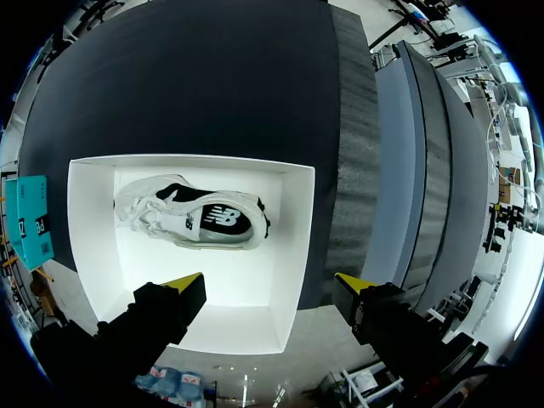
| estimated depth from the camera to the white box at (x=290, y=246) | 26.9 cm |
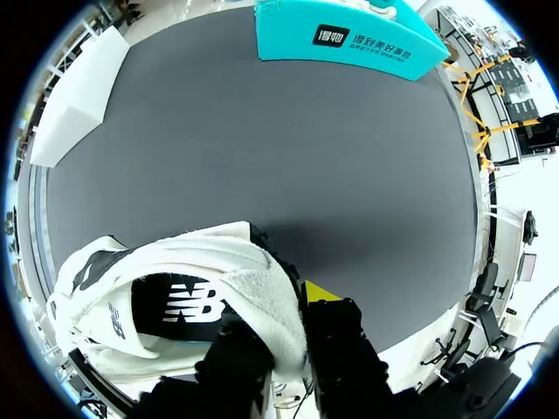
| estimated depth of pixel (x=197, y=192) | 26.2 cm |
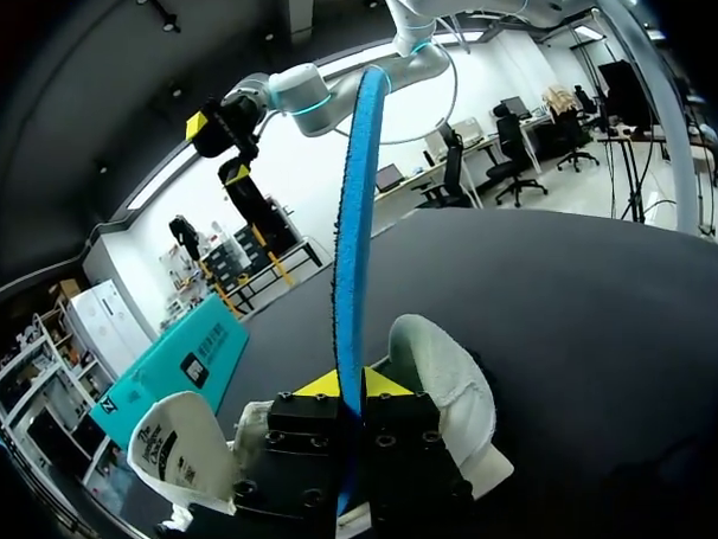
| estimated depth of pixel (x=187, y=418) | 7.9 cm |
